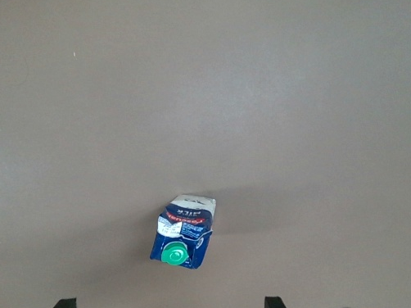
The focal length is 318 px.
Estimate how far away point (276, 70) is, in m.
0.579
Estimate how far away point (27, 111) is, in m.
0.600
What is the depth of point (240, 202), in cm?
61.2
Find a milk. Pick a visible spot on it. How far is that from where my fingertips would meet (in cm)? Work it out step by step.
Where the fingertips would meet: pixel (171, 302), depth ≈ 16.4 cm
Milk: pixel (184, 234), depth ≈ 41.7 cm
Ahead = object depth − fingertip depth = 41.7 − 16.4 = 25.3 cm
Right of the fingertips ≈ 0.1 cm
Down from the fingertips ≈ 0.1 cm
Distance = √(ahead² + right² + down²) = √(25.3² + 0.1² + 0.1²) = 25.3 cm
